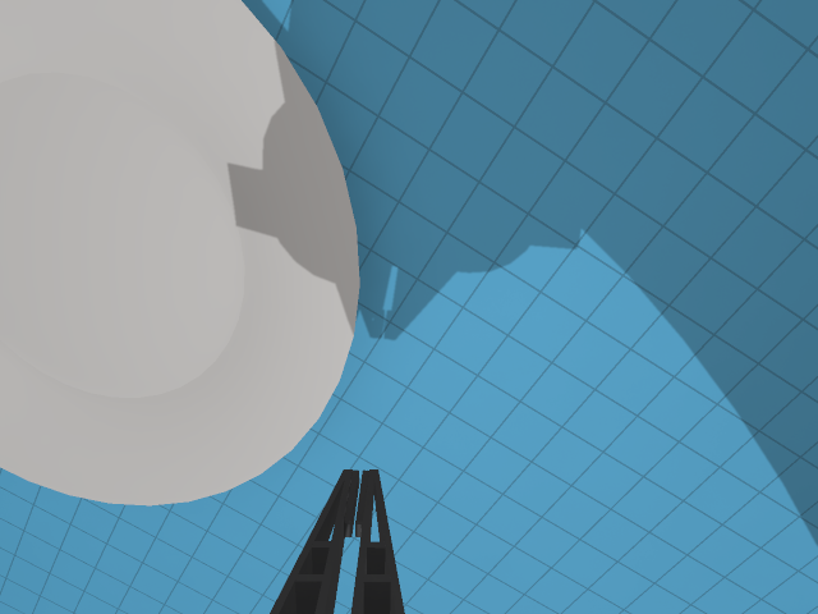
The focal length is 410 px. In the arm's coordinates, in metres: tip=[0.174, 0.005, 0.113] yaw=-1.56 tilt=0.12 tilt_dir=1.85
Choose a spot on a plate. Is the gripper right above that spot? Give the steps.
Plate: at (162, 250)
Where the gripper would land: (390, 379)
Gap right in the image ≈ -0.094 m
Gap up in the image ≈ 0.053 m
Image right, in the arm's axes = (cos(yaw), sin(yaw)) = (cos(-1.56), sin(-1.56)) = (0.011, -1.000)
Image up, in the arm's axes = (-sin(yaw), cos(yaw)) = (1.000, 0.011)
Move = gap right · image right + gap up · image up = -0.094 · (0.011, -1.000) + 0.053 · (1.000, 0.011) = (0.052, 0.095) m
New position = tip + move = (0.174, 0.005) + (0.052, 0.095) = (0.226, 0.100) m
Length of the move = √(0.052² + 0.095²) = 0.108 m
Lined up (within 0.02 m)? 0.108 ≥ 0.02, so no
